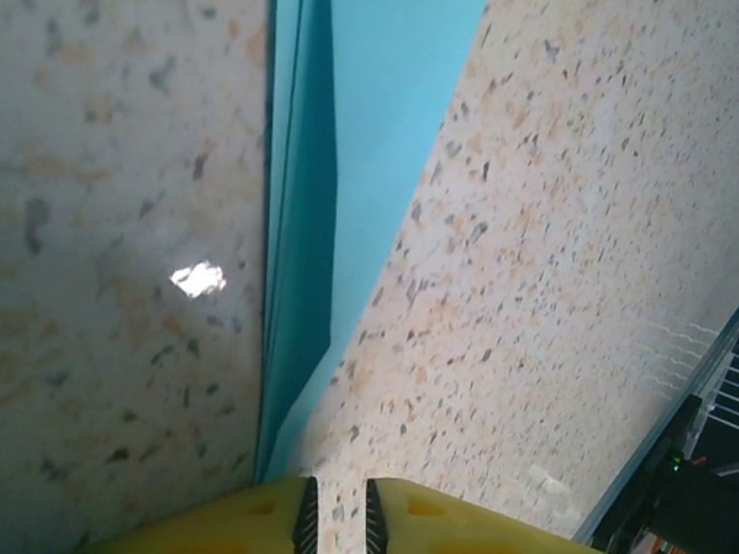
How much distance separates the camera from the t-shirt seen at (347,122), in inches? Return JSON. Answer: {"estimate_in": null}
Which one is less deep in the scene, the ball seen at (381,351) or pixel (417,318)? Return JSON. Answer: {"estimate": null}
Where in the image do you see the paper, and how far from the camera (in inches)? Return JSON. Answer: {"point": [372, 123], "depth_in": 3.1}
